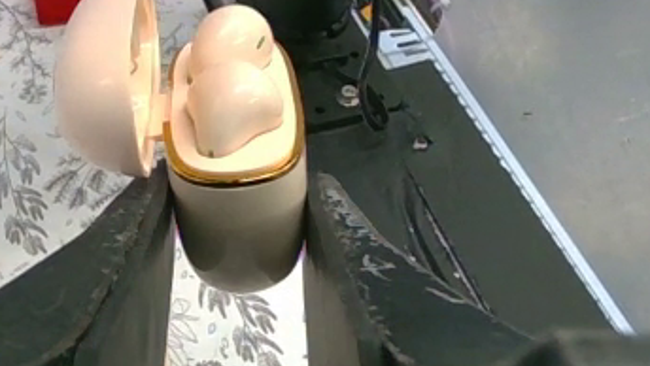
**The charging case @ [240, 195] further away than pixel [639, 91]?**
nope

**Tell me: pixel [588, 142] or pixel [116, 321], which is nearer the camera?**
pixel [116, 321]

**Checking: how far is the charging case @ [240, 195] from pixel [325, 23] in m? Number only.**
0.421

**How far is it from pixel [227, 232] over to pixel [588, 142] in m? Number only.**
0.435

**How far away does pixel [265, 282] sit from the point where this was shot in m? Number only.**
0.137

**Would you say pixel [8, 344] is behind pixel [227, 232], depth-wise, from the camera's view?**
nope

